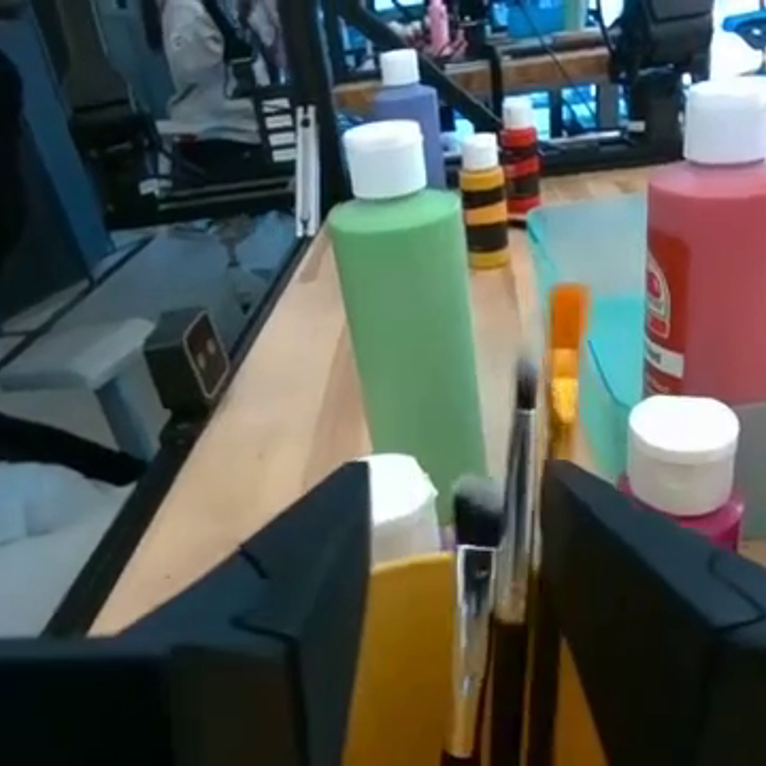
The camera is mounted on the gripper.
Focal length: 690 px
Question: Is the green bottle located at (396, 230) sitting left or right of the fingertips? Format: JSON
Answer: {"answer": "left"}

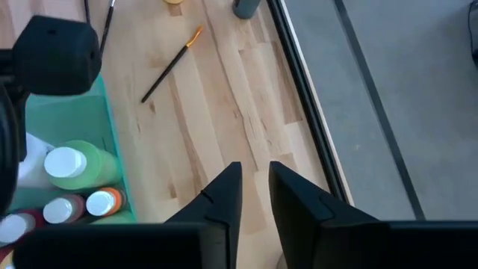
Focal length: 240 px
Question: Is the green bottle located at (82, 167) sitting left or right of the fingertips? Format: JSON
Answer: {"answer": "left"}

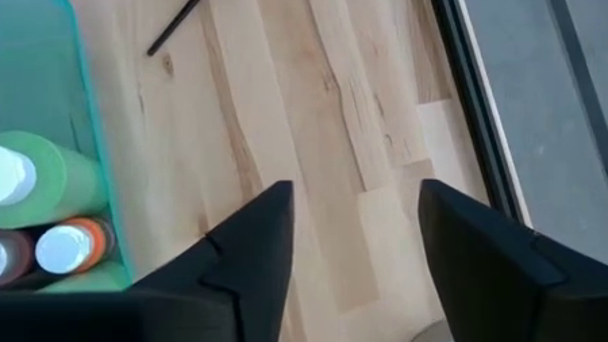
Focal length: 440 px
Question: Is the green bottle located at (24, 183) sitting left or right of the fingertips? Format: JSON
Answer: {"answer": "left"}

